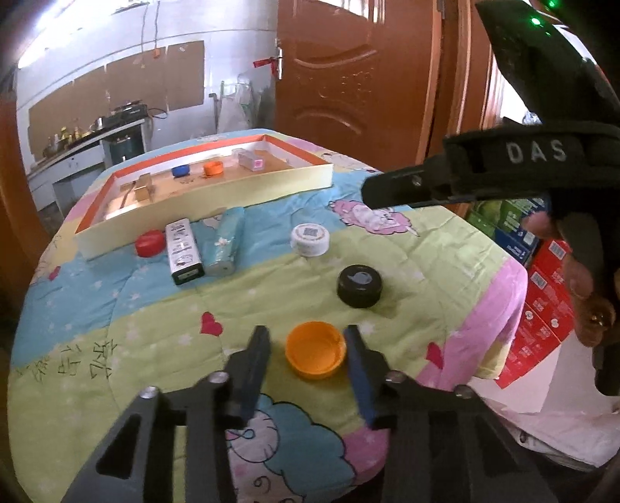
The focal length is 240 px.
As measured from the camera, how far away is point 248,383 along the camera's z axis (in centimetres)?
7.6

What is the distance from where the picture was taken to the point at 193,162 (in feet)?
1.18

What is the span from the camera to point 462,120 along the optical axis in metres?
0.40

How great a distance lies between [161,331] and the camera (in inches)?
4.89

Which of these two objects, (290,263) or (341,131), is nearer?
(290,263)

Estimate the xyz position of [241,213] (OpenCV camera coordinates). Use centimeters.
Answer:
(-6.2, -5.4, 21.3)

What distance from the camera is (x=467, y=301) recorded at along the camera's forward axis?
6.02 inches

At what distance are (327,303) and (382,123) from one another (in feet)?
2.13

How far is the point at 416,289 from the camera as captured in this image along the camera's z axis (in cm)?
16.1

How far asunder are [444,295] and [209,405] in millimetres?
166

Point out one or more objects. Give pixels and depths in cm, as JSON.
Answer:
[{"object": "shallow cardboard tray", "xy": [217, 194], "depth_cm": 21.3}, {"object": "black cap", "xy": [359, 285], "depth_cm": 14.4}, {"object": "red cap", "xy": [149, 243], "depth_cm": 17.3}, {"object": "teal tube", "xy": [226, 240], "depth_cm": 17.6}, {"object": "upturned orange cap", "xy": [315, 349], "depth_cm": 11.8}, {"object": "white box", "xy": [183, 250], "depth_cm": 16.7}]

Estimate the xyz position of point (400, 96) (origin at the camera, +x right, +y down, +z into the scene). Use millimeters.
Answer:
(249, -468, 478)

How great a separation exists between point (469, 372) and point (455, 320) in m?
0.04

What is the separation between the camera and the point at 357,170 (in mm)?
351

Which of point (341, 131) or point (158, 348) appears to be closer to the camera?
point (158, 348)

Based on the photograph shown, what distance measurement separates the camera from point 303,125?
876 mm

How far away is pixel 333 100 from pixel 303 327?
849mm

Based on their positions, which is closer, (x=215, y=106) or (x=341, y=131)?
(x=341, y=131)
